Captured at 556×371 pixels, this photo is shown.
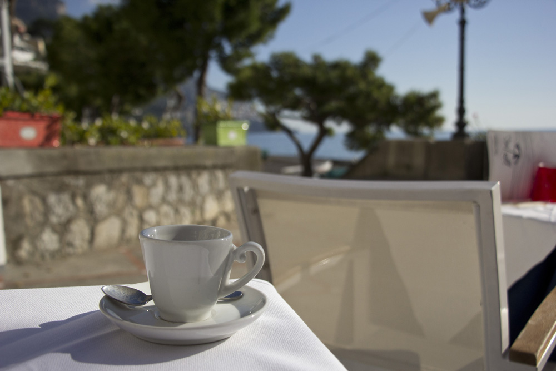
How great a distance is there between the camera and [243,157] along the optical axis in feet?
14.0

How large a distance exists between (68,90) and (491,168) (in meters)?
24.2

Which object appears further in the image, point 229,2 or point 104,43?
point 104,43

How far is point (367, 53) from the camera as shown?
16484 millimetres

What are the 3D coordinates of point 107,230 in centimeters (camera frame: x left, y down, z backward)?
(130, 34, -316)

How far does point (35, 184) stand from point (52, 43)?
23.9m

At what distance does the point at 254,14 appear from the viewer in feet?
35.8

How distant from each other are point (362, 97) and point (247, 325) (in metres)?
15.7

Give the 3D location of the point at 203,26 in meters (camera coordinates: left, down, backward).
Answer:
(2.02, -4.30, -11.20)

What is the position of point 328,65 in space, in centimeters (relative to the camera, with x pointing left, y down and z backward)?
(-201, -477, -1650)

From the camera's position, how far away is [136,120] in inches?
165

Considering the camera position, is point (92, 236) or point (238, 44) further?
point (238, 44)

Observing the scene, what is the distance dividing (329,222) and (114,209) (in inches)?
103

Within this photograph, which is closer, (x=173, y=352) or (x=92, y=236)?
(x=173, y=352)

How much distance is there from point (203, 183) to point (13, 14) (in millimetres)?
6231

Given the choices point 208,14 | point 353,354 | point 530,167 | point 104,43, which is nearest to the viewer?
point 353,354

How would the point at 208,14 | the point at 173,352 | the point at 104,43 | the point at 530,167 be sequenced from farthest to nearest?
the point at 104,43
the point at 208,14
the point at 530,167
the point at 173,352

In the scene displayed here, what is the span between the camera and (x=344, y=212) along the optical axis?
952mm

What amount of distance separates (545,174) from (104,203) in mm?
3001

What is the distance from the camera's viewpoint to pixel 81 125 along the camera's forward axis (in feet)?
11.6

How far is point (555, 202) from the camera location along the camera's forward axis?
2.27 meters

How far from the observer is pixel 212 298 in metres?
0.55

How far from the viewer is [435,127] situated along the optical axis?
15.6m
